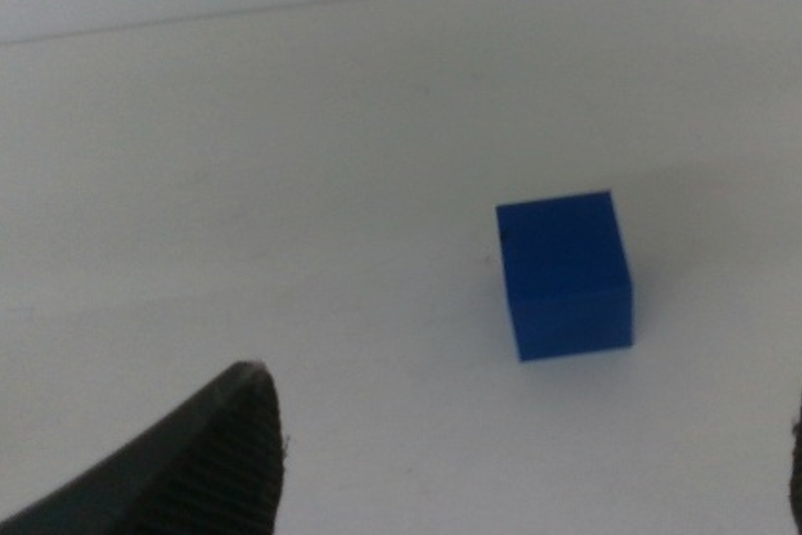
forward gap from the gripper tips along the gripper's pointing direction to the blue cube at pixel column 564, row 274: 210 millimetres
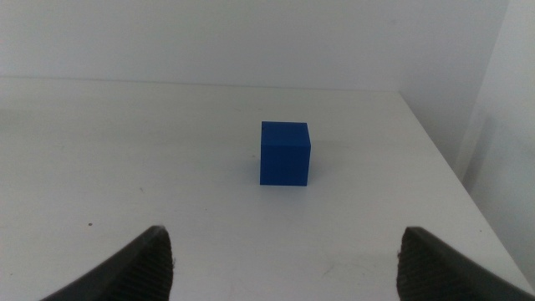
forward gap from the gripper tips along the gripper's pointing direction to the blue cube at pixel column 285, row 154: 256 millimetres
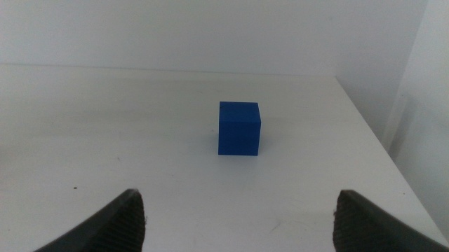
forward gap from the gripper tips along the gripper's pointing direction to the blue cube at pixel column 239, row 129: 256 millimetres
